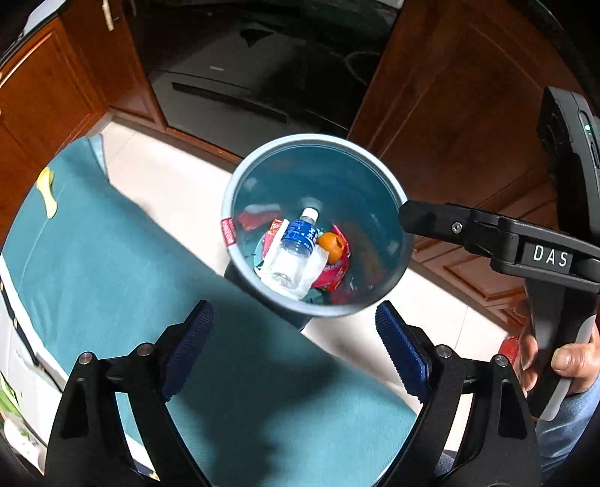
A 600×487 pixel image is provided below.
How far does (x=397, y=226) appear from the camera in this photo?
29.0 centimetres

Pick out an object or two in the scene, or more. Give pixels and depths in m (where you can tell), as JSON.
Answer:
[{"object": "trash bin", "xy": [390, 187], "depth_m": 0.293}, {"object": "white wrapper", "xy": [311, 271], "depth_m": 0.439}, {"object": "water bottle", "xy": [294, 249]}]

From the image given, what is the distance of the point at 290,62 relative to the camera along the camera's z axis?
29.0 centimetres

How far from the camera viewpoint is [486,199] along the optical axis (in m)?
0.314

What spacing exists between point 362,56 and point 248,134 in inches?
14.31

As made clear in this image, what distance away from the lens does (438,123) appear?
261mm

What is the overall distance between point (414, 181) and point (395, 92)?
0.624 feet

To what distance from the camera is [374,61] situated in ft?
0.750

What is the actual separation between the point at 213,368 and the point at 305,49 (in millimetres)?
411

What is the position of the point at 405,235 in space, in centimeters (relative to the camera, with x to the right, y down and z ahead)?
(14.1, -1.0, 26.7)

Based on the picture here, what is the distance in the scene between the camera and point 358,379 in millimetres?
170

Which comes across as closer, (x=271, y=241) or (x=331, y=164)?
(x=331, y=164)

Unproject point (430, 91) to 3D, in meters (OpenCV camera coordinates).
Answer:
(0.188, -0.208, 0.224)

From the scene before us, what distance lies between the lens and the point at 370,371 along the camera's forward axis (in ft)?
1.970

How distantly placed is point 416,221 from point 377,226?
24.5 centimetres

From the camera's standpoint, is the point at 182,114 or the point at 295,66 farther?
the point at 182,114

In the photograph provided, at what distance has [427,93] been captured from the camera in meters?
0.229

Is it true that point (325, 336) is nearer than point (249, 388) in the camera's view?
No
